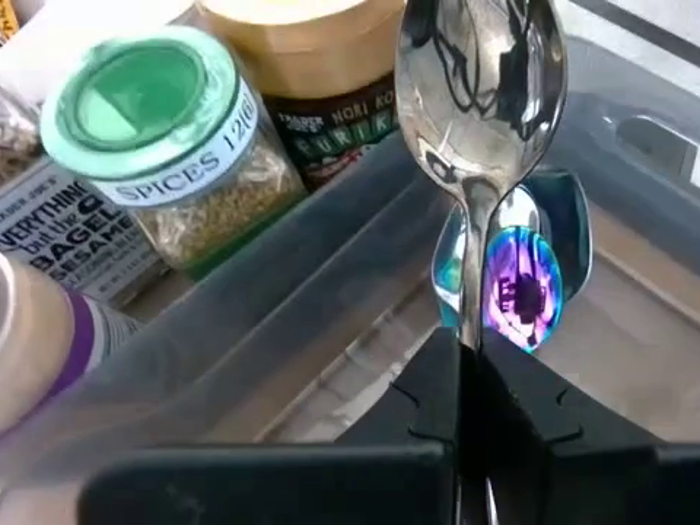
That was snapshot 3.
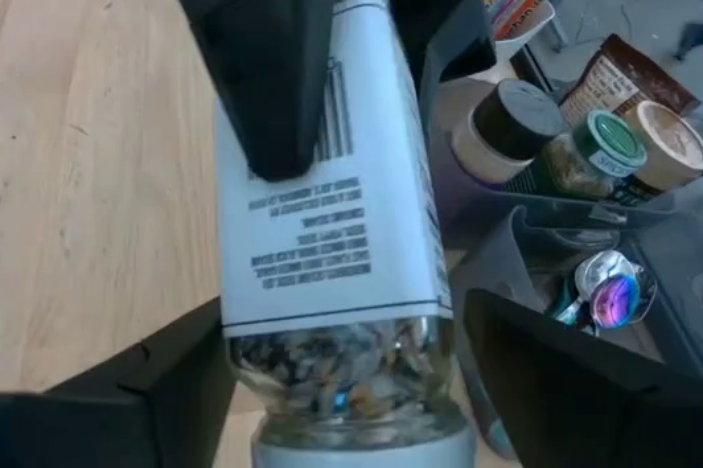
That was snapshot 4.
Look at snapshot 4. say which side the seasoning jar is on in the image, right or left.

right

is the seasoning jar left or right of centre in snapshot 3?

left

